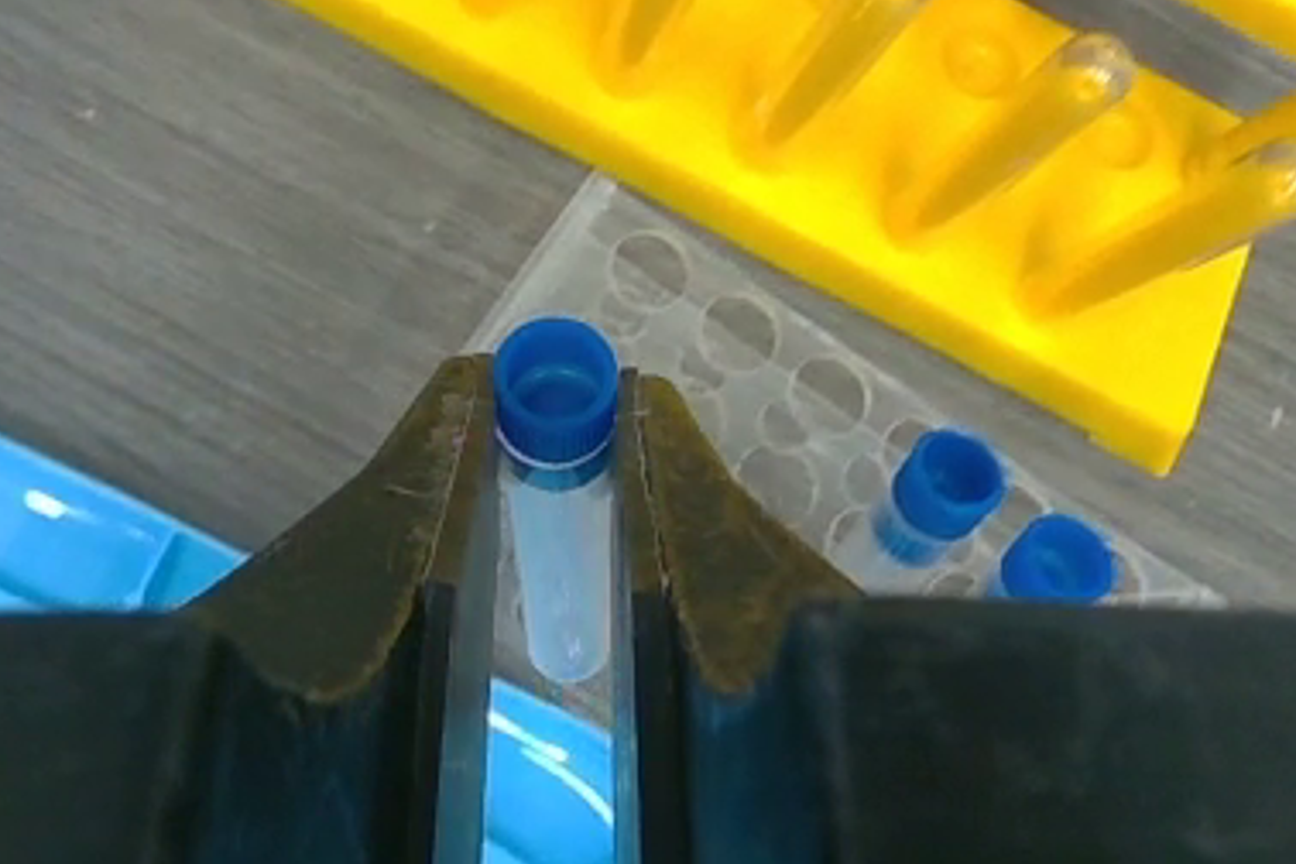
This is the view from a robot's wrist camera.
(1) In image pixels, stepping by dx = x of the blue cap at pixel (550, 361) minus x of the vial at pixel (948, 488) moves you which way, left or right?
Solution: Left
(2) Suppose a half-photo thumbnail must exclude the part of the yellow holed tube rack at pixel (961, 162). Which half, left or right, should it show?
Solution: Left
(3) If the photo were cut along a vertical line running between the blue cap at pixel (550, 361) and the vial, which piece would hold the blue cap at pixel (550, 361), the left or right one?
Solution: Left
